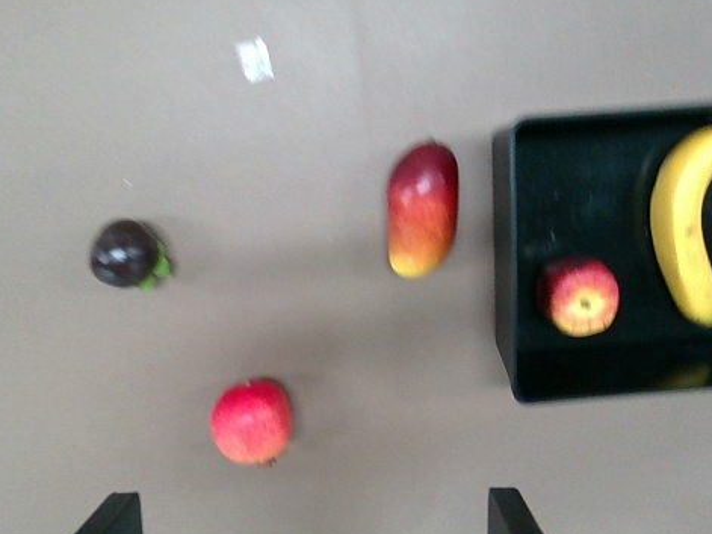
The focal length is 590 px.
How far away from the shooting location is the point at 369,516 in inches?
25.04

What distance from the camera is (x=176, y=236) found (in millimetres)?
558

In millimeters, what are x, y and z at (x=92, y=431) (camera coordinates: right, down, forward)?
(-276, 173, 607)

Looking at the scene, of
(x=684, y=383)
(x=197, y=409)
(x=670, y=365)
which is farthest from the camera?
(x=197, y=409)

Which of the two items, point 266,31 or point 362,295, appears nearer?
point 266,31

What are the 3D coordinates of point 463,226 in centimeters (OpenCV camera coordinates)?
(10.3, -3.9, 56.3)

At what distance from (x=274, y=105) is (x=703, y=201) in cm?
41.9

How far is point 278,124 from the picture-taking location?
0.535 m

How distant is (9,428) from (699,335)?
72.1 cm

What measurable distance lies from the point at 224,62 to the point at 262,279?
0.200 meters

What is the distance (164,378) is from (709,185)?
22.40 inches

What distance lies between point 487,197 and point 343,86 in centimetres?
16.8

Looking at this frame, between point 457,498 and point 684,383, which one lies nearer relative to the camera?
point 684,383

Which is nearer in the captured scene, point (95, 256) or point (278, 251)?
point (95, 256)

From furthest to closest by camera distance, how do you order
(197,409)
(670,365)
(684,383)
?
(197,409), (670,365), (684,383)

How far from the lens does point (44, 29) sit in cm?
51.4

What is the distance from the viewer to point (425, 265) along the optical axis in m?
0.526

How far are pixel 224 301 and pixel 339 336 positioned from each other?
0.118m

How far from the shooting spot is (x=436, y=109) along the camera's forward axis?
1.758ft

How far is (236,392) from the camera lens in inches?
21.82

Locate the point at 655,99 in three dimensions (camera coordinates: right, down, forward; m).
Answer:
(0.275, -0.154, 0.539)

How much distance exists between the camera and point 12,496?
624mm

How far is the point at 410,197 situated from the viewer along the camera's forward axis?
0.500m
